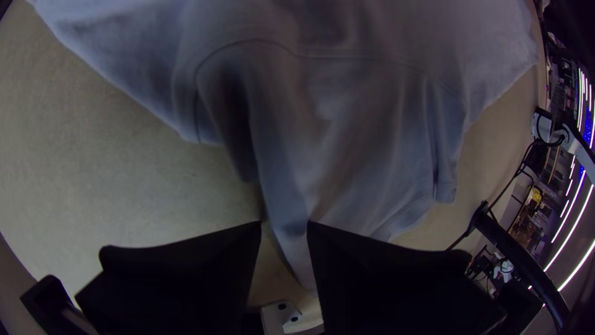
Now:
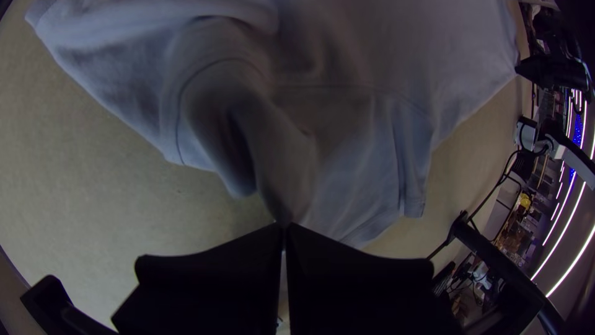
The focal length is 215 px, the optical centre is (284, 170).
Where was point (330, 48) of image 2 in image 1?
[362, 17]
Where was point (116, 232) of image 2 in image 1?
[123, 222]
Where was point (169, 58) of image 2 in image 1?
[183, 21]
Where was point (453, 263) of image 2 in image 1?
[470, 256]
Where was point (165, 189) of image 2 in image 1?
[177, 172]
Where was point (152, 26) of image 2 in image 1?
out of view
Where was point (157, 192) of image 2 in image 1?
[168, 175]
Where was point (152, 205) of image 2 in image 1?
[163, 190]
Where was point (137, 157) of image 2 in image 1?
[145, 136]
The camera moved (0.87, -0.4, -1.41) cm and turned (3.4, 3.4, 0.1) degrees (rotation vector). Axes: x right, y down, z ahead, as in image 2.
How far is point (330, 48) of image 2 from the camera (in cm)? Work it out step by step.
Match in image 1: (362, 17)
Lens distortion: too large to triangulate
Depth by eye ~ 10.1 cm
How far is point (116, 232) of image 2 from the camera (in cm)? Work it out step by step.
Match in image 1: (123, 222)
Lens distortion: too large to triangulate
Depth by eye ~ 10.3 cm
